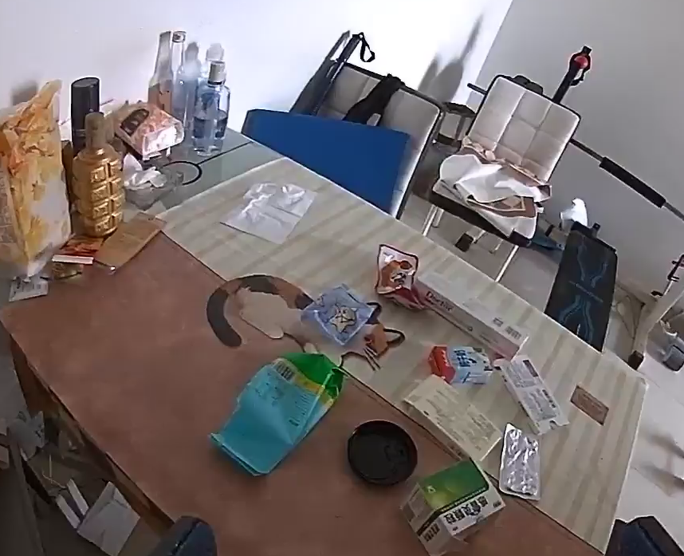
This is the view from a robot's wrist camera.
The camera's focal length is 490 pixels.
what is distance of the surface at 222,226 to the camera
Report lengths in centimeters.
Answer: Roughly 88.1 centimeters.
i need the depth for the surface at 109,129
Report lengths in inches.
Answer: It's about 35.6 inches away.
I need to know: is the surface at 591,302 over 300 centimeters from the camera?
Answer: No
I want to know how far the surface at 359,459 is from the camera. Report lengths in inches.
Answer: The surface at 359,459 sits about 23.2 inches away.
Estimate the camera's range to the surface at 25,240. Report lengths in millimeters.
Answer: I'd say 641 millimeters.
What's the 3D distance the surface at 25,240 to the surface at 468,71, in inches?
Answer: About 91.1 inches, straight-line.
